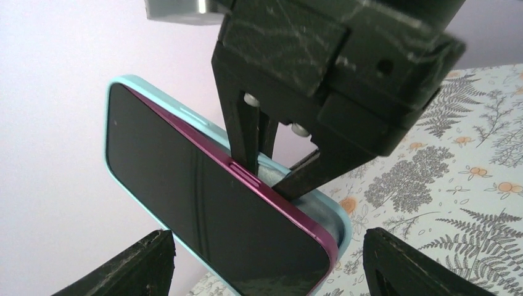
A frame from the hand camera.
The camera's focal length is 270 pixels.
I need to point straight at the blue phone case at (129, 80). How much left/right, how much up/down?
7.3 centimeters to the left; 4.4 centimeters up

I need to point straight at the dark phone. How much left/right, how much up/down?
0.2 centimeters to the left; 2.1 centimeters down

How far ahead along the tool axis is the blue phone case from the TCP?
6.9 centimeters

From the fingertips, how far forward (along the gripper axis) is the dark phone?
2.1 centimeters

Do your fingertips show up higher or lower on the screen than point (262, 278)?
higher

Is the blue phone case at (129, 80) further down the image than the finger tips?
no

